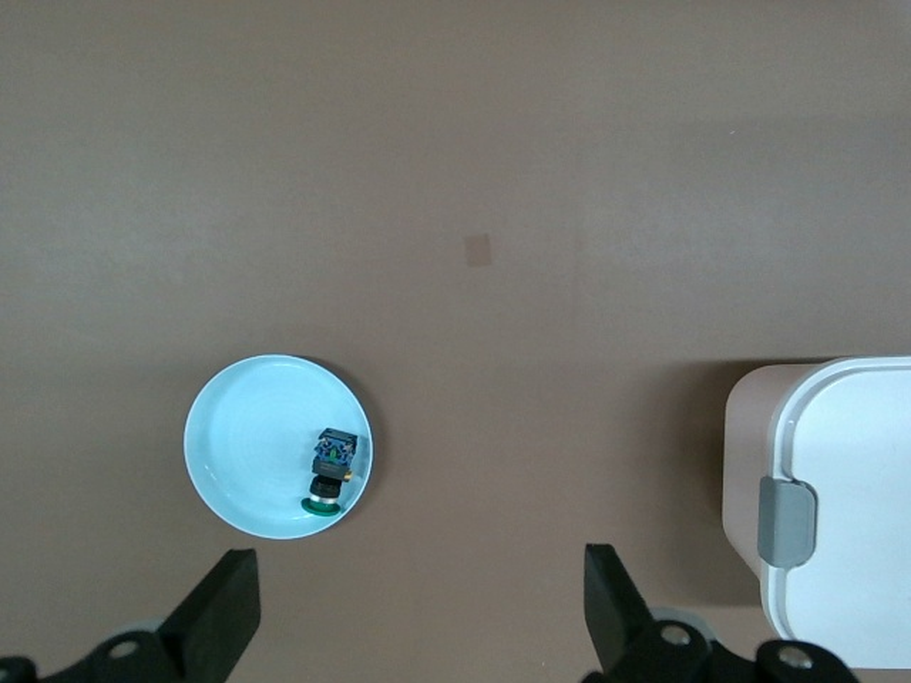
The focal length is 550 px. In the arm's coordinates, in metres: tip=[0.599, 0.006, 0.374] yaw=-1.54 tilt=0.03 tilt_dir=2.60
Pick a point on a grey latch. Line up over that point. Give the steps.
Grey latch: pixel (786, 501)
Where the gripper would land: (456, 366)
Gap right in the picture ≈ 0.239 m
Gap up in the picture ≈ -0.078 m
Picture right, in the arm's axes = (cos(yaw), sin(yaw)) = (cos(-1.54), sin(-1.54)) = (0.031, -1.000)
Picture up, in the arm's axes = (-sin(yaw), cos(yaw)) = (1.000, 0.031)
Move = gap right · picture right + gap up · picture up = 0.239 · (0.031, -1.000) + (-0.078) · (1.000, 0.031) = (-0.071, -0.241) m
Goal = tip + move = (0.599, 0.006) + (-0.071, -0.241) = (0.528, -0.235) m
Distance to move = √((-0.071)² + (-0.241)²) = 0.251 m
Lined up already (within 0.02 m)? 0.251 ≥ 0.02, so no
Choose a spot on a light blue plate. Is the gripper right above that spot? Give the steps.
Light blue plate: pixel (258, 419)
Where the gripper would land: (456, 366)
Gap right in the picture ≈ -0.199 m
Gap up in the picture ≈ -0.049 m
Picture right, in the arm's axes = (cos(yaw), sin(yaw)) = (cos(-1.54), sin(-1.54)) = (0.031, -1.000)
Picture up, in the arm's axes = (-sin(yaw), cos(yaw)) = (1.000, 0.031)
Move = gap right · picture right + gap up · picture up = -0.199 · (0.031, -1.000) + (-0.049) · (1.000, 0.031) = (-0.055, 0.197) m
Goal = tip + move = (0.599, 0.006) + (-0.055, 0.197) = (0.544, 0.203) m
Distance to move = √((-0.055)² + 0.197²) = 0.205 m
Lined up (within 0.02 m)? 0.205 ≥ 0.02, so no
